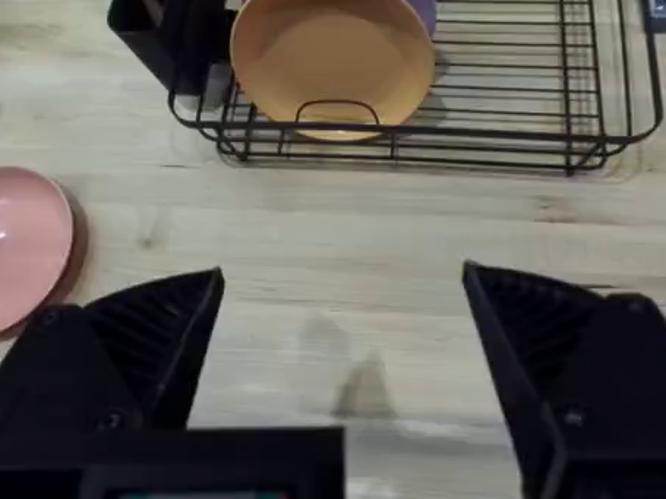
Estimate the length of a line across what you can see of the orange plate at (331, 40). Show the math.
Physical size ≈ 17.0 cm
Edges: (231, 44), (432, 50)
Size in the image = √((432 - 231)² + (50 - 44)²) = 201 px
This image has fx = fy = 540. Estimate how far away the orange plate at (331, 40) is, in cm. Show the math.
Distance = focal length × physical size / size in the image = 540 × 17.0 / 201 = 45.7 cm
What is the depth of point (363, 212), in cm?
51.1
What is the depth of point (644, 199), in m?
0.49
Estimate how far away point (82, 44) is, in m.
0.62
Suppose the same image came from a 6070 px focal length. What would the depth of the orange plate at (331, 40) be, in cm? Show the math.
Distance = focal length × physical size / size in the image = 6070 × 17.0 / 201 = 513.4 cm
